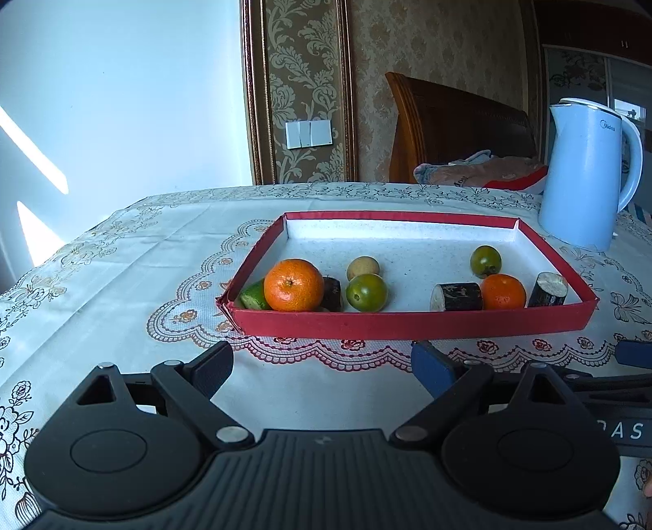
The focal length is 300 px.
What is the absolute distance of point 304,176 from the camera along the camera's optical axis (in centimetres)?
101.0

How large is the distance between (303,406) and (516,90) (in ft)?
9.161

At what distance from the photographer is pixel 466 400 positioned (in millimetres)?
70

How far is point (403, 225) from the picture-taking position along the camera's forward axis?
0.367 metres

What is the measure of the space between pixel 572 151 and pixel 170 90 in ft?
3.196

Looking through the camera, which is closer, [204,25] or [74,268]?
[74,268]

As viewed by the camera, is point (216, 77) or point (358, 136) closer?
point (216, 77)

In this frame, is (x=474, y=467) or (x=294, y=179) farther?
(x=294, y=179)

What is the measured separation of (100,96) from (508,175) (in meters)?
1.628

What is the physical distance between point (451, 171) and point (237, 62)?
0.871 metres

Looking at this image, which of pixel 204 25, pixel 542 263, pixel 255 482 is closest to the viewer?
pixel 255 482

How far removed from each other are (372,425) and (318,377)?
0.052 m

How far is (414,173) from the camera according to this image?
3.749ft

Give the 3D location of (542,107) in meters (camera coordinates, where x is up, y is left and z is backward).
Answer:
(1.718, -2.298, -2.221)

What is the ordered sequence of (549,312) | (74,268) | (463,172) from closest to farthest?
(549,312) → (74,268) → (463,172)

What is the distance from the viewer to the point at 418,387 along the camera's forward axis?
0.598 feet

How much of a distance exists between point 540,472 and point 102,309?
36.4 centimetres

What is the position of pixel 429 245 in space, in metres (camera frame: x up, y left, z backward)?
(0.031, -0.128, -0.352)

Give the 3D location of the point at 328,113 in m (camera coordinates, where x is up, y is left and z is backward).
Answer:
(0.547, -0.019, -0.964)

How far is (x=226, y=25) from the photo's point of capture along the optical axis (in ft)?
2.211

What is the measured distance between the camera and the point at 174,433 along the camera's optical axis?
55 mm

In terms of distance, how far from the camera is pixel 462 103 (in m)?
1.330

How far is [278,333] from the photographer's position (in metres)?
0.225
